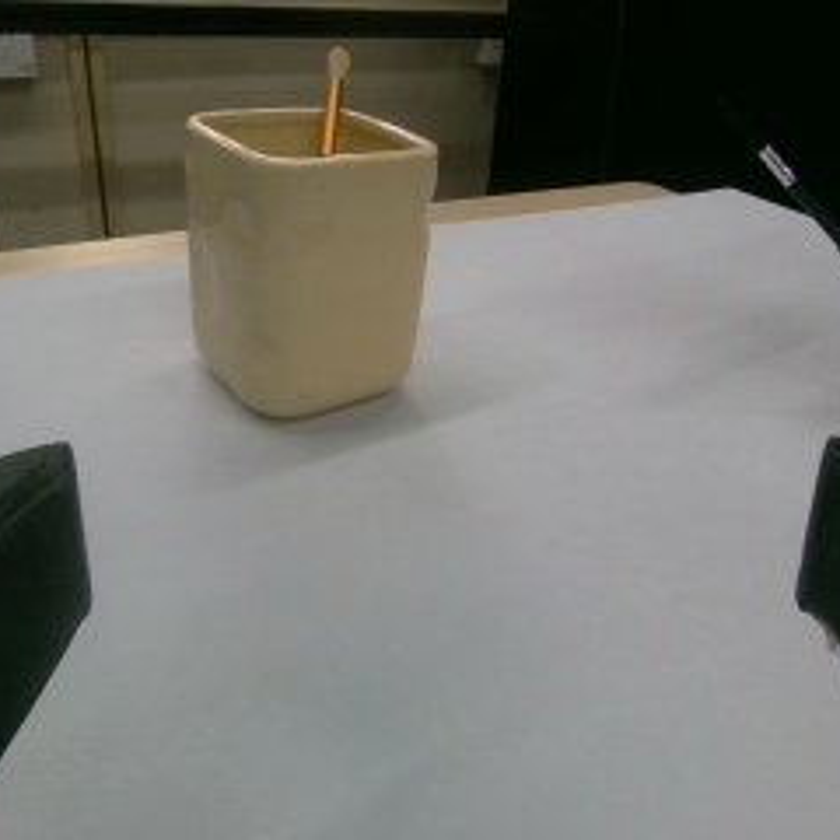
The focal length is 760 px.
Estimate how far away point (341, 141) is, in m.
0.34
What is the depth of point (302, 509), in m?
0.28
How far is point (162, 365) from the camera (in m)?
0.36
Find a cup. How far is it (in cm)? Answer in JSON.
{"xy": [309, 222], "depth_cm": 27.1}
